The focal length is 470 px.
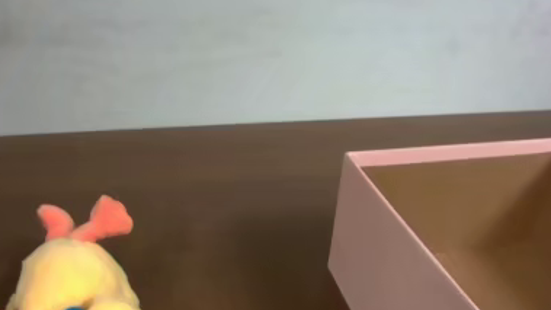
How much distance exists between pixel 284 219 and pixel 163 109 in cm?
25.9

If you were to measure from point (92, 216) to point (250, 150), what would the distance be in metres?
0.284

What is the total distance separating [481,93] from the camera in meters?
0.715

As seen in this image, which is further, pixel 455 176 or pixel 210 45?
pixel 210 45

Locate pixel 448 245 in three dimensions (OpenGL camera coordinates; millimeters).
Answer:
(139, -74, -390)

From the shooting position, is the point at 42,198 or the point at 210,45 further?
the point at 210,45

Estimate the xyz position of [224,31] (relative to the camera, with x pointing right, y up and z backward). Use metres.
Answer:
(-0.064, 0.152, -0.589)

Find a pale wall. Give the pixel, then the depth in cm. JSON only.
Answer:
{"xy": [207, 9], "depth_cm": 57.4}

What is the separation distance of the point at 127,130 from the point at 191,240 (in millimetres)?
261

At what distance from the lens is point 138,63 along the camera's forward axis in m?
0.579

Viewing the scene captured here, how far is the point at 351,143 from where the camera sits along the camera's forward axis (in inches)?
23.67

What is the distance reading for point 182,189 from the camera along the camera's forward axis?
477mm

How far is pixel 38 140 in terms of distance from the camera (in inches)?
22.30

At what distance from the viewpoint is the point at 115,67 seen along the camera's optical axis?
1.888ft

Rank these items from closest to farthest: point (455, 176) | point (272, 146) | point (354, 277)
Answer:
point (354, 277) → point (455, 176) → point (272, 146)

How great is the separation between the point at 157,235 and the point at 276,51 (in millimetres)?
309

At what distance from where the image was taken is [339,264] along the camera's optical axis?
14.13 inches

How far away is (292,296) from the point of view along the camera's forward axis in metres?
0.348
